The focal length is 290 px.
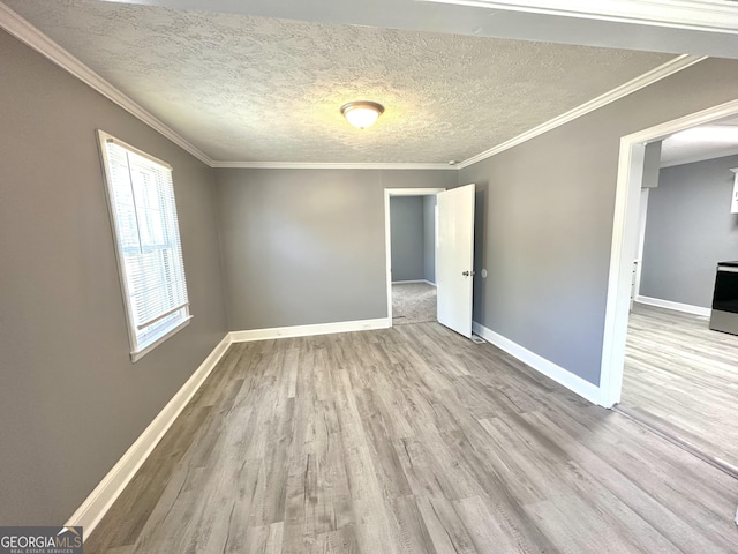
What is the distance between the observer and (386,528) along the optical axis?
1.44 meters

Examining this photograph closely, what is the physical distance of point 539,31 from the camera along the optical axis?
3.14 ft

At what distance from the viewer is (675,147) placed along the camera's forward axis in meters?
3.76

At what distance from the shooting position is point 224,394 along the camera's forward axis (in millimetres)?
2756

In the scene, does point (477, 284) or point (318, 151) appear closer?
point (318, 151)

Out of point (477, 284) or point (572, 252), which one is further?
point (477, 284)

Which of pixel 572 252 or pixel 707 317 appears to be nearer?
pixel 572 252

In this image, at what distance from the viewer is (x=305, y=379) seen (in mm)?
3008

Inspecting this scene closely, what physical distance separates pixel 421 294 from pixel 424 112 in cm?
495

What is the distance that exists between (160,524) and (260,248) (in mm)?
3054

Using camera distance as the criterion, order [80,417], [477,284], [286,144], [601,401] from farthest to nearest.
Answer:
[477,284] > [286,144] > [601,401] > [80,417]

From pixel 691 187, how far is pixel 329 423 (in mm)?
6363

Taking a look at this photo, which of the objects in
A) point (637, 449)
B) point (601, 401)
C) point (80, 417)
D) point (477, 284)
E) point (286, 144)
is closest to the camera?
point (80, 417)

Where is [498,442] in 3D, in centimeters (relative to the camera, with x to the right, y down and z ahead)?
(90, 115, 200)

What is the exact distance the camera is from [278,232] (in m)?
4.02

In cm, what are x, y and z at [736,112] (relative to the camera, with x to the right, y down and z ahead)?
(198, -88, 156)

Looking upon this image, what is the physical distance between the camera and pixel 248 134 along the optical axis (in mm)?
2762

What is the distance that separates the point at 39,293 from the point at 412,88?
231cm

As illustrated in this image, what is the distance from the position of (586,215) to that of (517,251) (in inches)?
34.8

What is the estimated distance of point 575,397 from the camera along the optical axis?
252 cm

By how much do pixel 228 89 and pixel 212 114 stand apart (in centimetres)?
51

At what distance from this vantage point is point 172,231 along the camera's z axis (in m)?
2.58

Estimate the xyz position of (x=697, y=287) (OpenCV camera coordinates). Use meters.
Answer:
(5.15, 0.17, 4.55)
